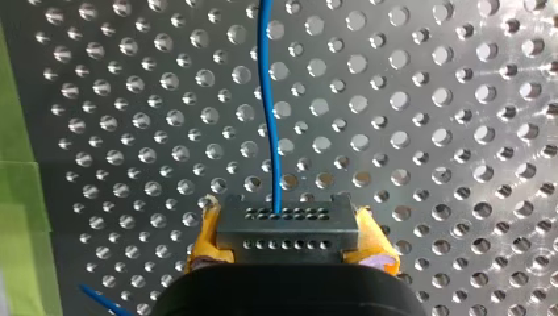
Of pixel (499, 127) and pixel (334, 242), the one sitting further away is pixel (499, 127).
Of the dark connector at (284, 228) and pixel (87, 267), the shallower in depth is the dark connector at (284, 228).
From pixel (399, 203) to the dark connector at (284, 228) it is twelve centimetres.
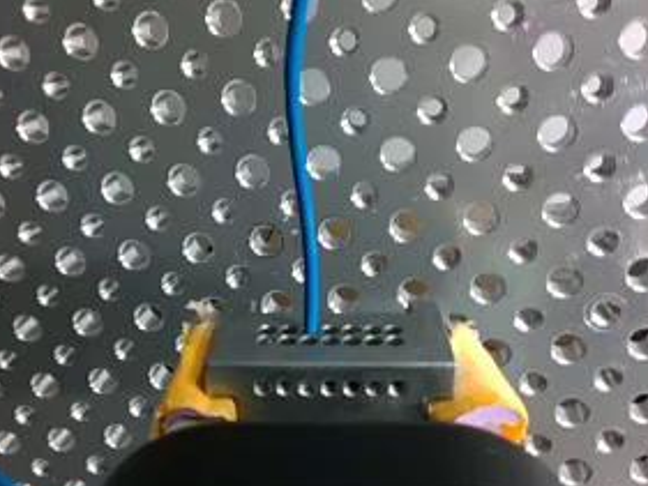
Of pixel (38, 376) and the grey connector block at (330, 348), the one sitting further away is pixel (38, 376).
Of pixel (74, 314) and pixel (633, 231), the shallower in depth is pixel (633, 231).
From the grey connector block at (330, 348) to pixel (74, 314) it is thirteen centimetres.
